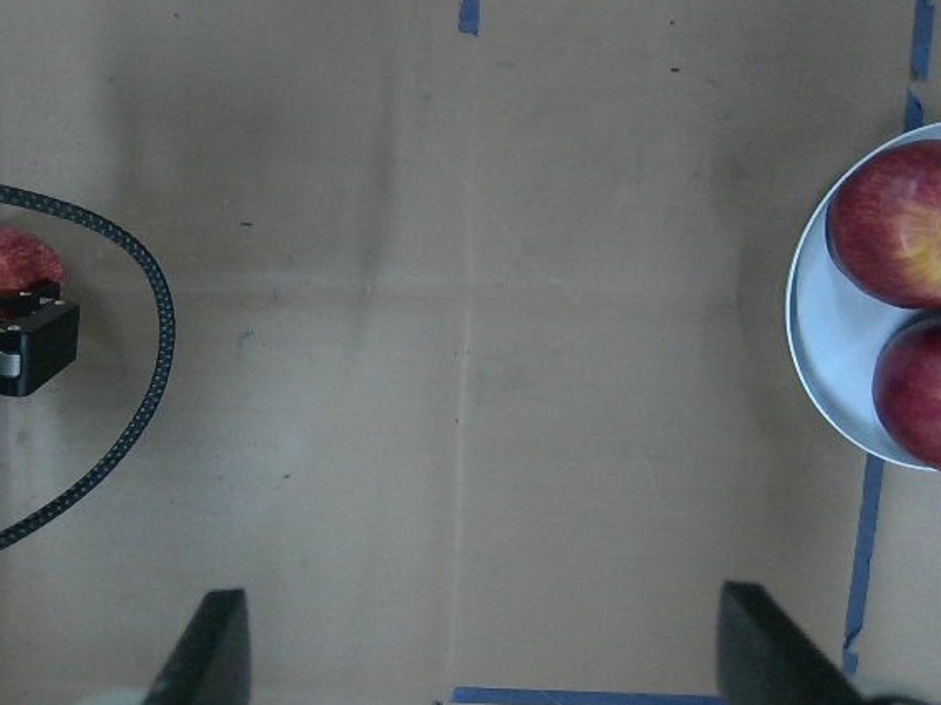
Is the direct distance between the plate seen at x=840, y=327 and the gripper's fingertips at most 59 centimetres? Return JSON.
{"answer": true}

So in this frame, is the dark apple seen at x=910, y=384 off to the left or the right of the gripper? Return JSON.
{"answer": "right"}

